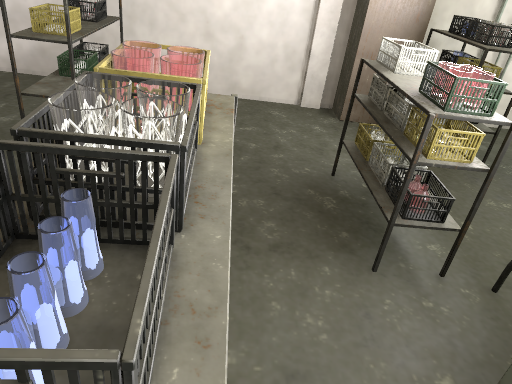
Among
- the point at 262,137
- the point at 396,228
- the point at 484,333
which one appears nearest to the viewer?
the point at 484,333

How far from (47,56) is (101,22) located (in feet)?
5.009

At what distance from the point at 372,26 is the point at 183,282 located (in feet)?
16.130

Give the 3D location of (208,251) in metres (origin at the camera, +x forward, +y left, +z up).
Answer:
(0.767, 0.093, -0.116)

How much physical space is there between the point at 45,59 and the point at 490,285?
5779 millimetres

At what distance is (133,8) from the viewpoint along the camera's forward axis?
5.089 metres

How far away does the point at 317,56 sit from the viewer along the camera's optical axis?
5.389m

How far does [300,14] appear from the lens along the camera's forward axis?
5.202 meters

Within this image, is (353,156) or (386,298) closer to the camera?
(386,298)

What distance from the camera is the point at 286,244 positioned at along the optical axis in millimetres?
2878

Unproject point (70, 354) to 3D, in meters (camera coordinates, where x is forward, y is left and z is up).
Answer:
(0.324, 0.153, -0.134)

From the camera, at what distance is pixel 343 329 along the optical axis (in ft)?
7.409

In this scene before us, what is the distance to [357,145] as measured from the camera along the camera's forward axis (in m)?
3.612

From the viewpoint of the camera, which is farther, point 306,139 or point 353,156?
point 306,139

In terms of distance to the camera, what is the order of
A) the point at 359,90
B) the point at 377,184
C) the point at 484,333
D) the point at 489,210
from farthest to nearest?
the point at 359,90
the point at 489,210
the point at 377,184
the point at 484,333

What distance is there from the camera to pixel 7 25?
128.27 inches

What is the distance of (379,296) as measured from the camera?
2532mm

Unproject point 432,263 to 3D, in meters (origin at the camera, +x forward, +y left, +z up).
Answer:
(2.908, -1.307, -0.529)

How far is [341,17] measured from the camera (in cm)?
524.0

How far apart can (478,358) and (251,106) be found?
4.133 meters

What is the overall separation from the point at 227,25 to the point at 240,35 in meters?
0.212

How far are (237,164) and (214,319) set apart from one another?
10.836ft
